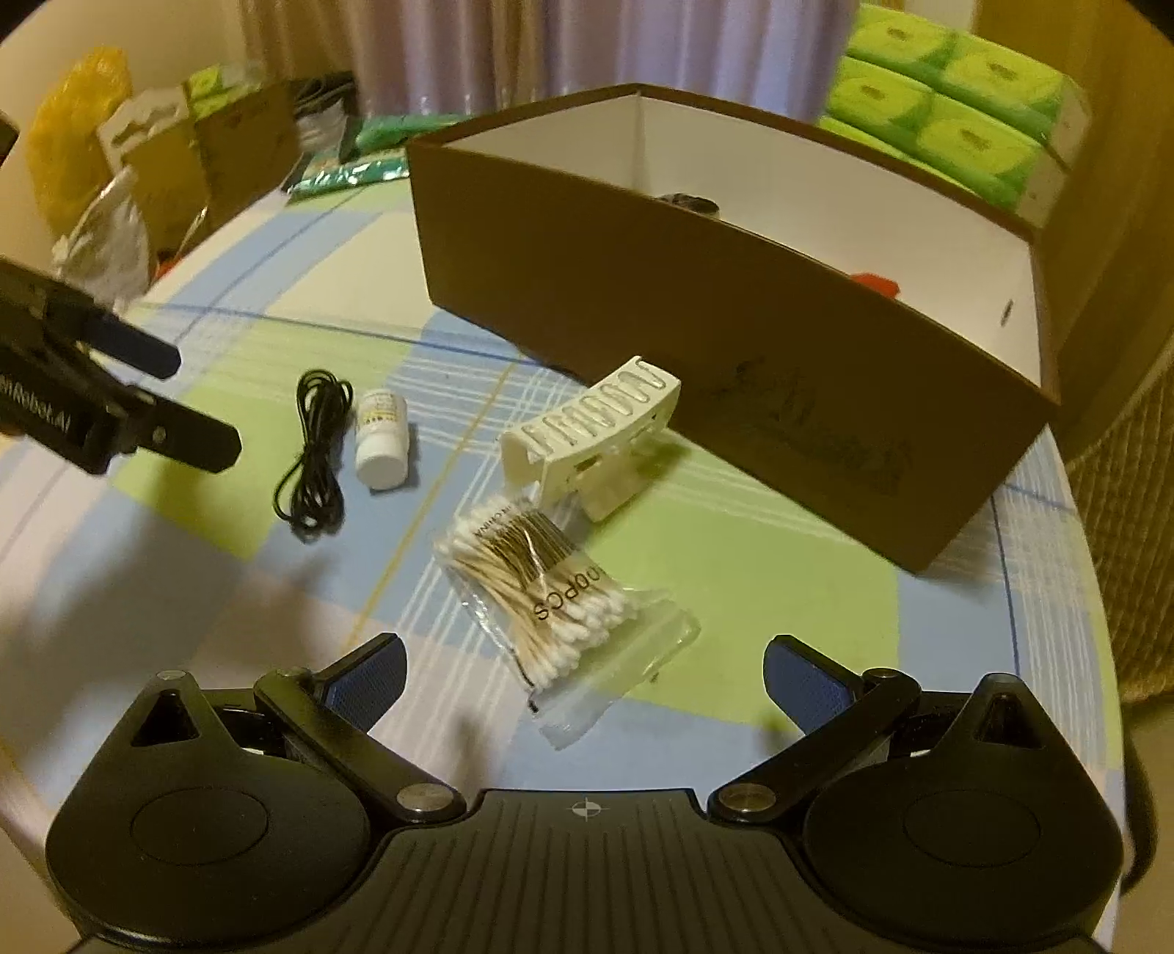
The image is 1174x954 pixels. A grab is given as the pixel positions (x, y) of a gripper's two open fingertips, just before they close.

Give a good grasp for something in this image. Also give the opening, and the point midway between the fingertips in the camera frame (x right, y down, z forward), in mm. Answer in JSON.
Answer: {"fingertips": [[343, 455], [432, 437]], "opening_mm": 46, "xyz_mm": [-98, -30, 254]}

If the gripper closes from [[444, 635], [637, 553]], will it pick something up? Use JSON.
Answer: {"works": true}

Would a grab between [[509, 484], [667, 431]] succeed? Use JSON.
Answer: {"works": false, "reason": "too_narrow"}

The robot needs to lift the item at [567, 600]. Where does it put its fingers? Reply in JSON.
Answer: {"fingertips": [[489, 476], [591, 530]]}

